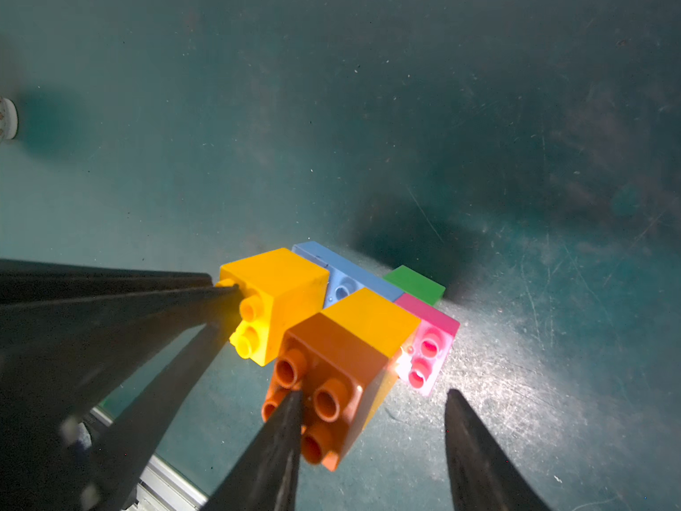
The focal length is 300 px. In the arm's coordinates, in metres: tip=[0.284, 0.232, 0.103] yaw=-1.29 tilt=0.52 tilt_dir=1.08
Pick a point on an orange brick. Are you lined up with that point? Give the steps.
Orange brick: pixel (334, 362)
Spot straight below the gripper: (366, 411)
Gap right in the picture ≈ -0.006 m
Gap up in the picture ≈ 0.018 m
Picture right, in the arm's axes = (cos(yaw), sin(yaw)) = (cos(-1.29), sin(-1.29)) = (0.277, -0.961)
Picture up, in the arm's axes = (-sin(yaw), cos(yaw)) = (0.961, 0.277)
Move = gap right * picture right + gap up * picture up = -0.006 * (0.277, -0.961) + 0.018 * (0.961, 0.277) = (0.016, 0.011) m
Goal = tip + move = (0.284, 0.232) + (0.016, 0.011) = (0.300, 0.243) m
Distance to move = sqrt(0.016^2 + 0.011^2) = 0.019 m
Lined up (within 0.02 m)? 0.019 < 0.02, so yes
